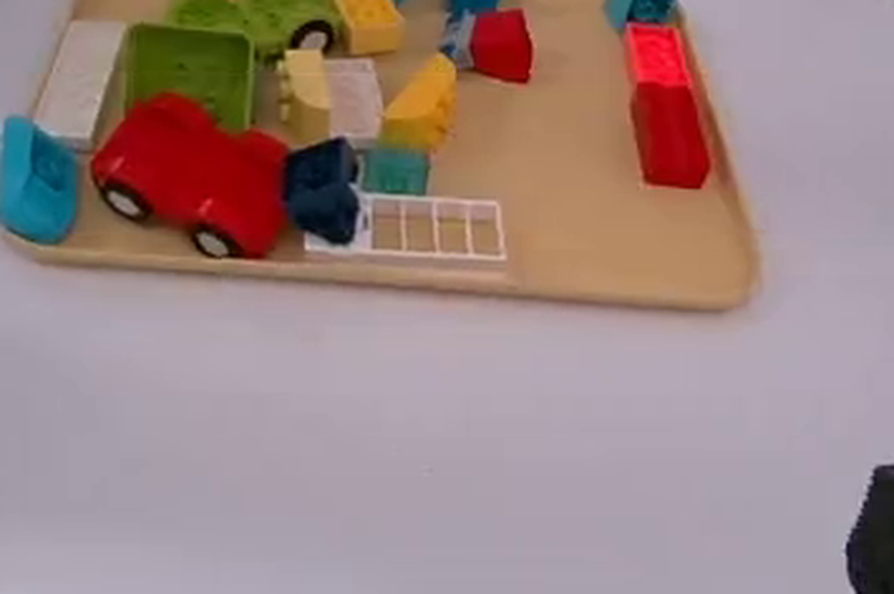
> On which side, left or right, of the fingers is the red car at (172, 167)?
left
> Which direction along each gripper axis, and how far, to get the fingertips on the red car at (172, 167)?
4.0 in left, 5.1 in down, 13.6 in forward
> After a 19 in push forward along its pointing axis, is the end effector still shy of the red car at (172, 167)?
nope
